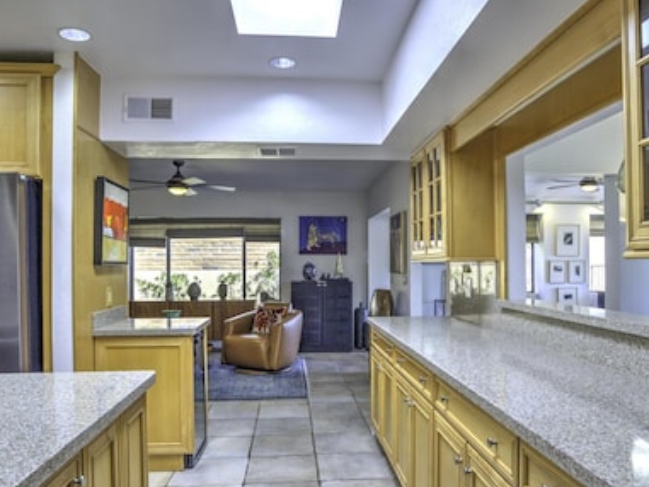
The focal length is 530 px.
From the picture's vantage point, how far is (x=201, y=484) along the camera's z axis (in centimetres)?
307

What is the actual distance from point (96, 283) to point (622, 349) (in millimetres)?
3078

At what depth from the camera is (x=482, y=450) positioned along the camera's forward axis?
5.22 ft

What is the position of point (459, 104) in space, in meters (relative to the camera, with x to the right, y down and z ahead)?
(0.74, -0.76, 2.90)

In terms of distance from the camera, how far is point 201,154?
4138mm

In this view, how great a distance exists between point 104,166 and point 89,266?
0.80m

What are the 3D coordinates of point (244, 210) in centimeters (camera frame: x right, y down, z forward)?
(-125, -51, 840)

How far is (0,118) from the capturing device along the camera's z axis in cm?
328

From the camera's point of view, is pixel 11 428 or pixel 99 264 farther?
pixel 99 264

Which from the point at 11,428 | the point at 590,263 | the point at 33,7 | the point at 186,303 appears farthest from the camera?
the point at 186,303

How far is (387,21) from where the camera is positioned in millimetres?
2858

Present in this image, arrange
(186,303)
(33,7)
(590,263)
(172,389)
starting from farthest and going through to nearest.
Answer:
(186,303)
(590,263)
(172,389)
(33,7)

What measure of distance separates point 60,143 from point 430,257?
8.02ft

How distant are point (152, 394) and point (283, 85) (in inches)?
89.7

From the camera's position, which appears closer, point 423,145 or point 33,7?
point 33,7

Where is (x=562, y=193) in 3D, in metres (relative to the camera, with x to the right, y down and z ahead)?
(2.79, -0.58, 6.10)

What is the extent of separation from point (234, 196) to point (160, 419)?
5399mm

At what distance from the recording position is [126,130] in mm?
3734

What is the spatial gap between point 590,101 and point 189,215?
273 inches

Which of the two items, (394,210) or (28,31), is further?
(394,210)

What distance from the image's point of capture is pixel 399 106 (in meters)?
3.20

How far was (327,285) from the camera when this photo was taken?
7749mm

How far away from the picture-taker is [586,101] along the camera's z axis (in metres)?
2.30
